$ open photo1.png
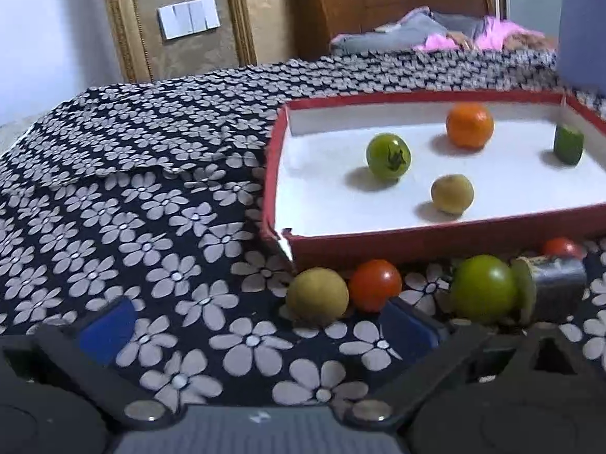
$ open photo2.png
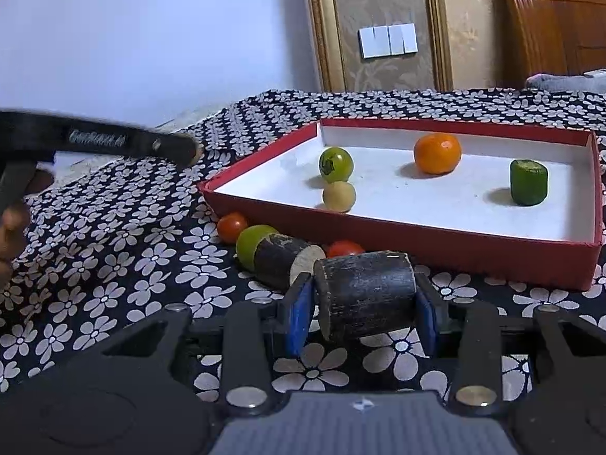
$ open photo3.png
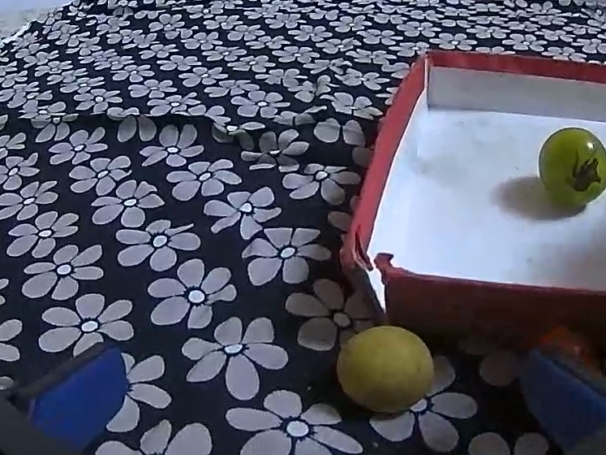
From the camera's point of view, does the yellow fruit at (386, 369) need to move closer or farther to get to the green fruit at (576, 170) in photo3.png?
Farther

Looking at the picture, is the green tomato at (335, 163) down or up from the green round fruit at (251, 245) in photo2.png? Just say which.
Up

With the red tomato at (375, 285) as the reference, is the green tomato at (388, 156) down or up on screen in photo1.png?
Up

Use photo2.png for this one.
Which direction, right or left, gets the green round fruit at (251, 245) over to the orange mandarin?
Right

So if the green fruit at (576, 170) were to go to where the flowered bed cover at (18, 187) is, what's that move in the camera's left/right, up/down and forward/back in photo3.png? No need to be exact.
Left: 27 centimetres, down: 1 centimetre, forward: 5 centimetres

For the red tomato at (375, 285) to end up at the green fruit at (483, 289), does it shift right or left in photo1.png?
Right

